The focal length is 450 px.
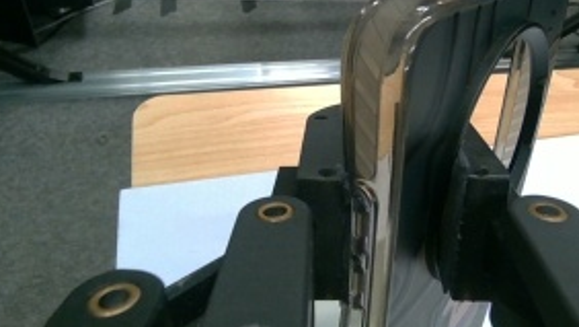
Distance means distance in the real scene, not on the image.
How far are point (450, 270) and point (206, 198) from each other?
0.26m

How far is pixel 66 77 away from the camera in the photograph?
4.142 ft

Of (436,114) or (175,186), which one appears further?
(175,186)

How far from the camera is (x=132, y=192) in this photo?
32.6 centimetres

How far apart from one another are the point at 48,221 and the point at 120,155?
216 millimetres

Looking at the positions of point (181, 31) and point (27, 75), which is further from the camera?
point (181, 31)

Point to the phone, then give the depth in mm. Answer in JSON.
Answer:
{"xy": [415, 200], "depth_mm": 77}

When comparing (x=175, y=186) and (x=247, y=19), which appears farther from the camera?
(x=247, y=19)

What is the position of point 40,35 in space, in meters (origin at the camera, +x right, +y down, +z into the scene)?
(-0.714, -0.369, 1.339)

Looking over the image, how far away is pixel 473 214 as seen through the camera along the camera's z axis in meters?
0.08

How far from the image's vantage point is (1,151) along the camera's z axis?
1158 millimetres

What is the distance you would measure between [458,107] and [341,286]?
39mm

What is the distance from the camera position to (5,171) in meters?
1.13

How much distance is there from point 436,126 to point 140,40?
1462mm

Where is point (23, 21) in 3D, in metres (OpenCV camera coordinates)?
(-0.653, -0.352, 1.151)

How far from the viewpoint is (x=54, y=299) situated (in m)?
0.97

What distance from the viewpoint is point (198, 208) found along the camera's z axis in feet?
1.06

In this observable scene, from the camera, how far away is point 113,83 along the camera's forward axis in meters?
1.27
